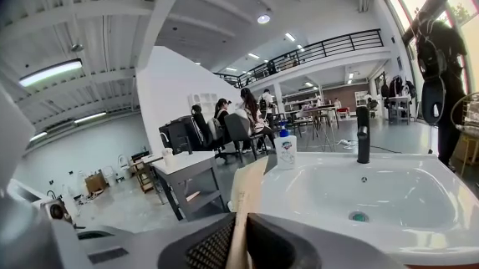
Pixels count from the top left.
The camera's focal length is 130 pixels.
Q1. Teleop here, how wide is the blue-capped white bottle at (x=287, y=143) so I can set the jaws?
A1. Just about 7.1 centimetres.

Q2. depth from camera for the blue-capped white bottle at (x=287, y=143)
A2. Around 40.4 centimetres.

